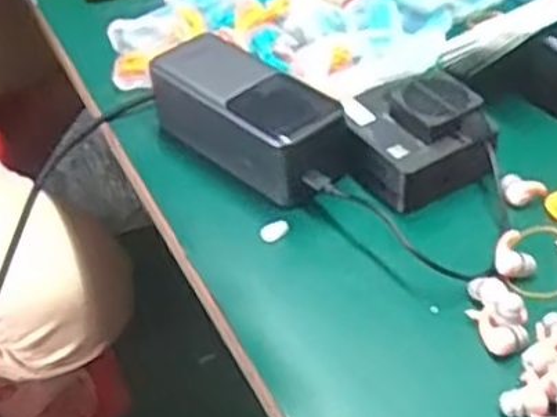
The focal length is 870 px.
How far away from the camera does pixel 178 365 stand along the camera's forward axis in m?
1.357

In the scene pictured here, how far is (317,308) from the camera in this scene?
0.452 m

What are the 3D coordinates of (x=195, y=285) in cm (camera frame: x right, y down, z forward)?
(-4.4, 4.1, 46.3)

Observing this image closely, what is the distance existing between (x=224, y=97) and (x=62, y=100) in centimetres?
63.9

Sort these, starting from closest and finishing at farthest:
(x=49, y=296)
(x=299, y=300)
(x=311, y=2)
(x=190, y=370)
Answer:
(x=299, y=300), (x=311, y=2), (x=49, y=296), (x=190, y=370)

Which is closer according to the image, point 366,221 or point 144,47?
point 366,221

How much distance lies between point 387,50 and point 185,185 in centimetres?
15.7

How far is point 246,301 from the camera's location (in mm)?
465

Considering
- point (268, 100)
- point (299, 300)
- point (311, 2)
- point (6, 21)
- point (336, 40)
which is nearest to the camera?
point (299, 300)

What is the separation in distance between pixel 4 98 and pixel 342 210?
686 mm

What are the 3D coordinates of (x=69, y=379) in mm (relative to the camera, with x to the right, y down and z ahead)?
(-261, 214, 1081)

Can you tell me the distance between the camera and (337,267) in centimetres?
46.9

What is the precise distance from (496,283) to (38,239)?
42.3 centimetres

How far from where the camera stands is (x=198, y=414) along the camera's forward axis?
4.391 ft

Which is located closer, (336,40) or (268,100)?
(268,100)

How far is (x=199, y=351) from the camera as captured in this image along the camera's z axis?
1.361 meters

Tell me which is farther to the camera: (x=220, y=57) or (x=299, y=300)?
(x=220, y=57)

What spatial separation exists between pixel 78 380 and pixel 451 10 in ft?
2.266

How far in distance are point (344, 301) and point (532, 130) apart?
0.171m

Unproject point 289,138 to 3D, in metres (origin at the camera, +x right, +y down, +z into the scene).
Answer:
(0.006, -0.038, 0.481)

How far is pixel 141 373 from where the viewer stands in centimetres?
135.9

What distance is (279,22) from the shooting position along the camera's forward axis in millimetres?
602

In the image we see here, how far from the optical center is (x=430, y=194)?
1.643ft
